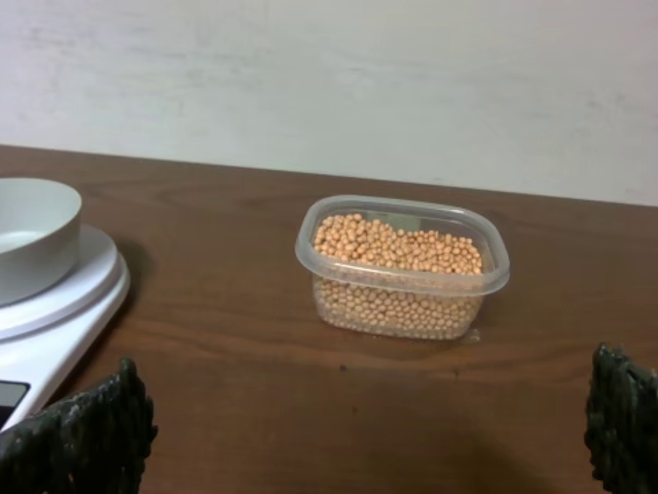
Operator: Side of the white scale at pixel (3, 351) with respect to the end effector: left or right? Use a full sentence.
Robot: Relative to the end effector, the white scale falls on the left.
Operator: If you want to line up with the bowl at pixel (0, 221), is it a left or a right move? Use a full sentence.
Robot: The bowl at pixel (0, 221) is positioned to the gripper's left.
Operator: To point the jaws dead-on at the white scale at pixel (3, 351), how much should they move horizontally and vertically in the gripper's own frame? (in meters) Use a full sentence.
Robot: It's 0.223 metres to the left and 0.105 metres down in the gripper's frame.
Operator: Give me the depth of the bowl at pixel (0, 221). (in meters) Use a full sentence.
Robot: From the lens, the bowl at pixel (0, 221) is about 0.342 metres away.
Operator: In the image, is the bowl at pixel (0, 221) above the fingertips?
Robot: Yes.
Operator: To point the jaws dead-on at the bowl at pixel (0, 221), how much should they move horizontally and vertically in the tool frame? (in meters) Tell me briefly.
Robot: Go 0.279 metres to the left and 0.055 metres down.
